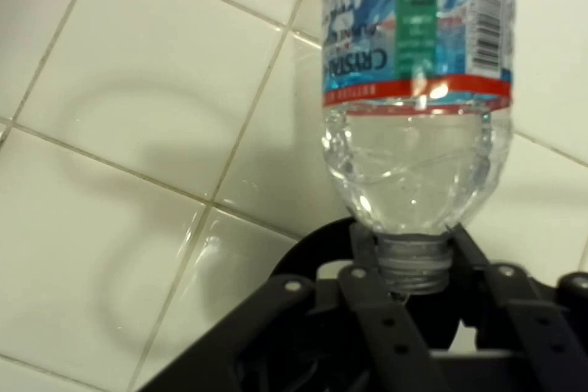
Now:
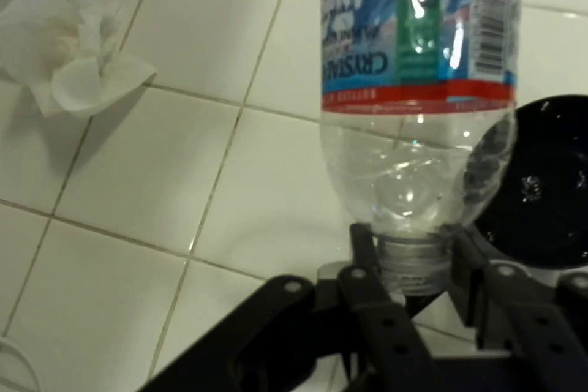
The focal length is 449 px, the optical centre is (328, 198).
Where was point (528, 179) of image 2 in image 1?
hidden
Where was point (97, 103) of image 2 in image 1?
out of view
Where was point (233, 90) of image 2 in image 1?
[0, 99]
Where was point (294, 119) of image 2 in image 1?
[81, 156]
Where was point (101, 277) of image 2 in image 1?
out of view
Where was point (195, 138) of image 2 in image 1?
out of view
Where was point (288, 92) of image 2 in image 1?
[77, 118]
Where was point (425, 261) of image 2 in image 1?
moved
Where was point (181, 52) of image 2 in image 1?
out of view
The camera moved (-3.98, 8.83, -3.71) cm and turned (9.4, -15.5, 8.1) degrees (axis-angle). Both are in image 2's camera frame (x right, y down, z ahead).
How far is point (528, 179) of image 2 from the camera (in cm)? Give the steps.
In image 1: hidden, so can't triangulate
Depth ~ 24.9 cm
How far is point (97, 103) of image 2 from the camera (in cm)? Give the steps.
In image 1: out of view, so can't triangulate
Depth ~ 31.1 cm
